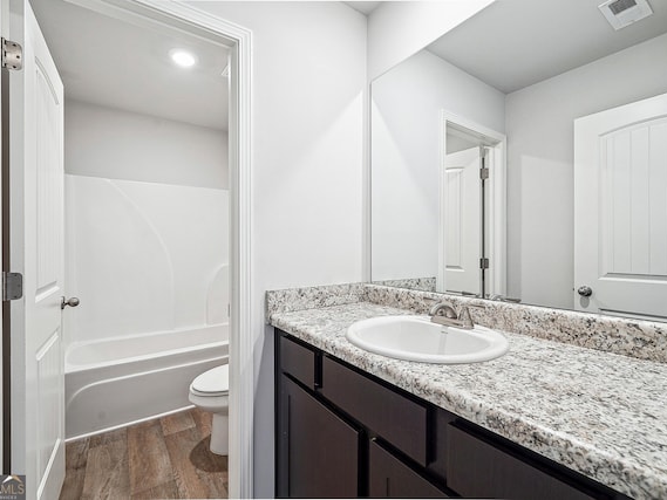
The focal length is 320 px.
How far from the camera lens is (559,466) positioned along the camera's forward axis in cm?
54

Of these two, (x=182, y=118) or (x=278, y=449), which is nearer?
(x=278, y=449)

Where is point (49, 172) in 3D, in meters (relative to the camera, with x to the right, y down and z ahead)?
(-1.13, -0.31, 1.26)

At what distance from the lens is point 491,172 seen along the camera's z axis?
1.22 metres

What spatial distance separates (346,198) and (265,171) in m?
0.44

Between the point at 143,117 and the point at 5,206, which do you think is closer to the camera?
the point at 5,206

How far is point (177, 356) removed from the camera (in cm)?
232

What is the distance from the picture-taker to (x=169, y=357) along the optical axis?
2.29 m

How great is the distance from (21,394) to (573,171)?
180 cm

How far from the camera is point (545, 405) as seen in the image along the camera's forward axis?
1.98ft

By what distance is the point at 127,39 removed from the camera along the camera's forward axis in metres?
1.71

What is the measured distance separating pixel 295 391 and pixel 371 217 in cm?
91

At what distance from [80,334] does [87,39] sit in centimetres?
205

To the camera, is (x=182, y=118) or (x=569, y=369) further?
(x=182, y=118)

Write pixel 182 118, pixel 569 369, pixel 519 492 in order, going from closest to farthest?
pixel 519 492, pixel 569 369, pixel 182 118

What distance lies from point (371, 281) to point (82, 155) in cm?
250

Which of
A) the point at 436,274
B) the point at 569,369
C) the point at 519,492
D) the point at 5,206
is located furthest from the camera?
the point at 436,274

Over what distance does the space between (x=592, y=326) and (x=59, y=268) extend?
2.04 metres

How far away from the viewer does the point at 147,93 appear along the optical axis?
92.4 inches

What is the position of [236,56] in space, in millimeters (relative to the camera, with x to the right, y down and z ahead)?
(-396, -785, 1296)

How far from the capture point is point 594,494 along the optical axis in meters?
0.49

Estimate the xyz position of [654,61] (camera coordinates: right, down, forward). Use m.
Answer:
(0.83, -0.49, 0.86)

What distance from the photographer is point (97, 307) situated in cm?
254
